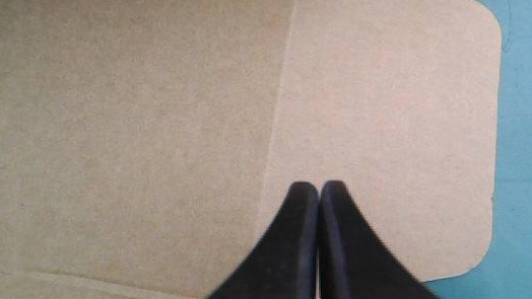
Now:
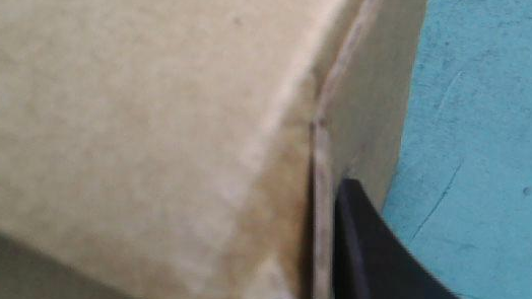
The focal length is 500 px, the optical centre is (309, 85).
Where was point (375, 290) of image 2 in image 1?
on the gripper
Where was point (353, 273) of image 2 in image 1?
on the gripper
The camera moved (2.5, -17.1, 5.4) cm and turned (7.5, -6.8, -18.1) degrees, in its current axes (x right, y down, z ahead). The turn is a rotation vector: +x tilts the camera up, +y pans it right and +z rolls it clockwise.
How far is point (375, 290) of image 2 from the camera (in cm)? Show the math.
In image 1: it moves with the camera, so can't triangulate
Depth by eye ≈ 7.4 cm
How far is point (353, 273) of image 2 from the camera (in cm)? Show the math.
In image 1: it moves with the camera, so can't triangulate
Depth by eye ≈ 8.0 cm
